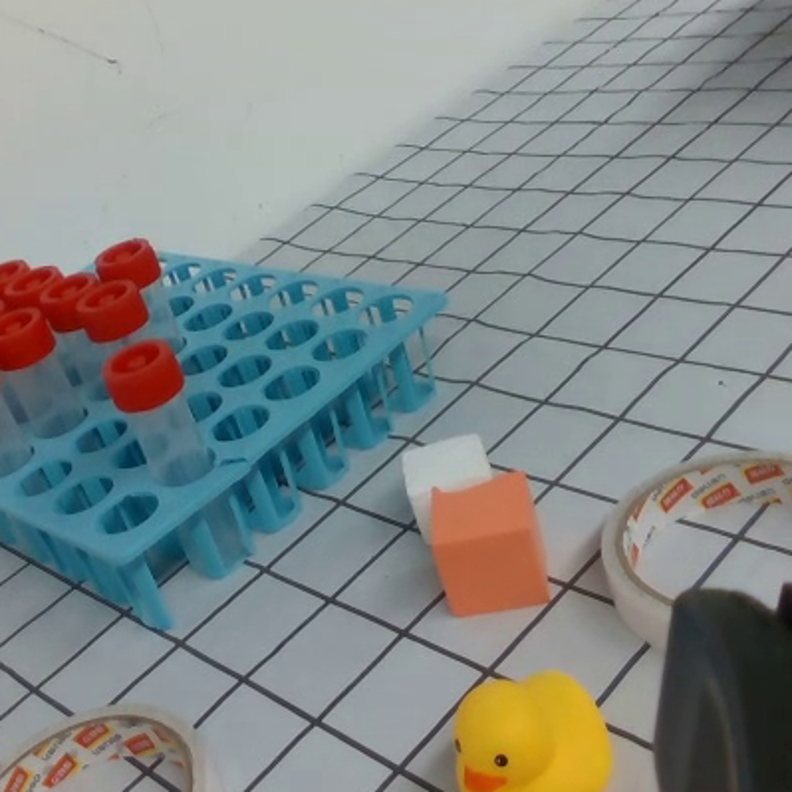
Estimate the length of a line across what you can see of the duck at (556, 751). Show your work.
True size ≈ 4.6 cm
Opposite edges: (457, 760), (611, 747)
Size in pixels = sqrt((611 - 457)^2 + (760 - 747)^2) = 155 px
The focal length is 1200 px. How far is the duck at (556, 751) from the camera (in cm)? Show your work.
Distance = focal length * true size / size in pixels = 1200 * 4.6 / 155 = 35.6 cm
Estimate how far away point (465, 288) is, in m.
0.648
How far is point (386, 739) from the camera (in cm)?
39.7
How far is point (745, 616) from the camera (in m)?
0.105
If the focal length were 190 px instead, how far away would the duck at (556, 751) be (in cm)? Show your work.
Distance = focal length * true size / size in pixels = 190 * 4.6 / 155 = 5.6 cm
